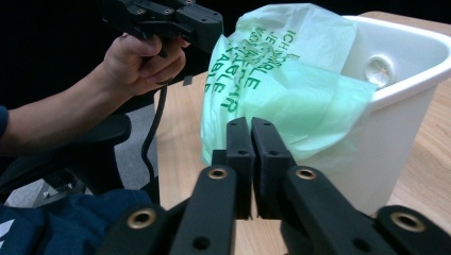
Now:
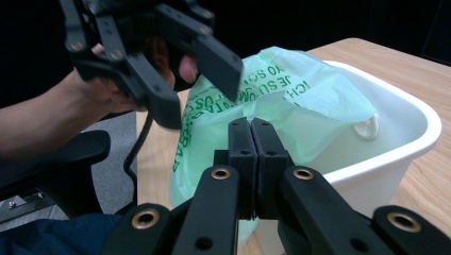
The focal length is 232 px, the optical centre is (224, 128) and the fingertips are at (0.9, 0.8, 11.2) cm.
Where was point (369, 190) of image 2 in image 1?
[380, 127]
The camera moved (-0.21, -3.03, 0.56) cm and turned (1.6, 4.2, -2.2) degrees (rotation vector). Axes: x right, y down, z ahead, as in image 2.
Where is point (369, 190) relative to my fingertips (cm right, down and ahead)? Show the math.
Match in image 1: (380, 127)
Lens distortion: small
Without the rotation = (380, 127) rotated by (-1.6, -4.2, 2.2) degrees = (356, 139)
Shift in y = 139 - 190 = -51 px
Pixels from centre = 139 - 128 = 11 px
Depth = (focal length * move down - pixels from centre * move ahead) / shift = (232 * (-3.03) - 11 * 0.56) / (-51) = (-702.96 - 6.16) / (-51) = -709.12 / (-51) = 13.9 cm
Right of the camera = (x - centre x) * depth / focal length = (369 - 224) * 13.9 / 232 = 8.7 cm
Down from the camera = (y - centre y) * depth / focal length = (190 - 128) * 13.9 / 232 = 3.7 cm
From the fingertips = (right, down, depth) - fingertips = (8.7, 3.7, 13.9) - (0.9, 0.8, 11.2) = (7.8, 2.9, 2.7) cm
Between the fingers? no
